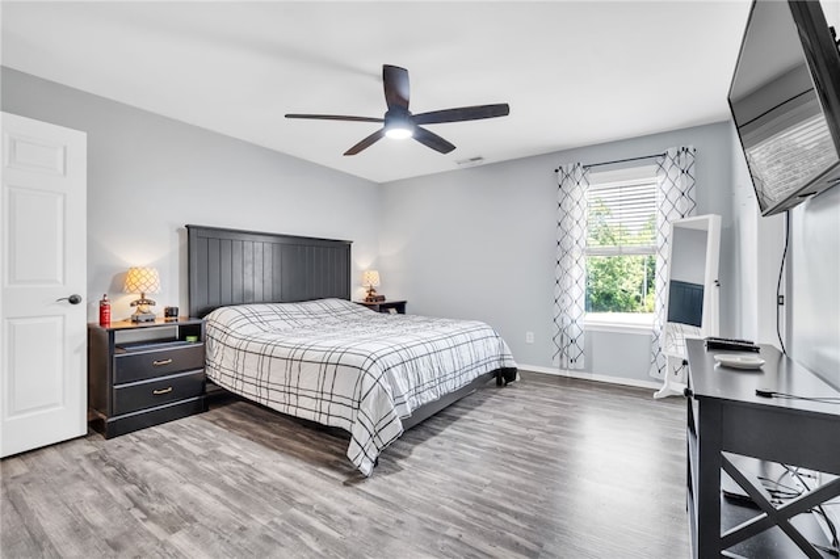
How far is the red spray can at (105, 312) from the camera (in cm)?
286.3
